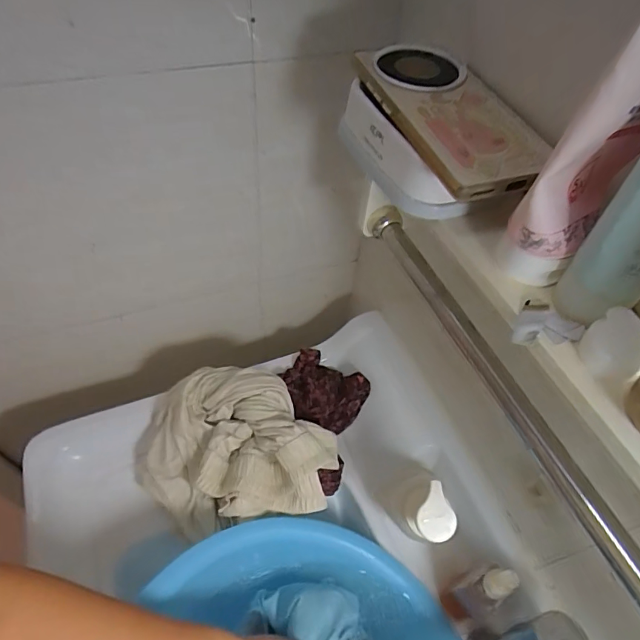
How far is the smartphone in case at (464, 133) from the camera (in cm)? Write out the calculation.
Edge pixels: (376, 51), (521, 190)
Actual span ≈ 13.2 cm
Apparent span = sqrt((521 - 376)^2 + (190 - 51)^2) = 201 px
Focal length ≈ 460 px
Depth = focal length * actual span / apparent span = 460 * 13.2 / 201 = 30.2 cm
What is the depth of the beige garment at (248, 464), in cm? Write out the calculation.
Edge pixels: (134, 455), (338, 455)
Actual span ≈ 23.6 cm
Apparent span = 338 - 134 = 204 px
Depth = focal length * actual span / apparent span = 460 * 23.6 / 204 = 53.2 cm
